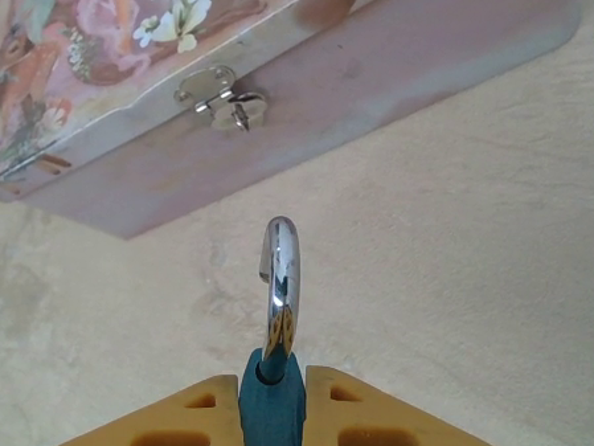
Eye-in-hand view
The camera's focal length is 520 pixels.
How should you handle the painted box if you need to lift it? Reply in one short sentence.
Check that the latch is fastened, then lift the box by its body and avoid scraping the painted surface.

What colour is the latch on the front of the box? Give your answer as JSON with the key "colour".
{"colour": "silver"}

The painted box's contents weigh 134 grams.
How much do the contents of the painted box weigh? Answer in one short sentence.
The contents of the painted box weigh 134 grams.

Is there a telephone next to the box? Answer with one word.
No

What distance is the spot at column 274, row 413 from the camera at? [inches]
Roughly 3.1 inches from the viewpoint.

Could you check if the spot at column 540, row 241 is closer to the camera than 5 inches? Return a boolean.
False

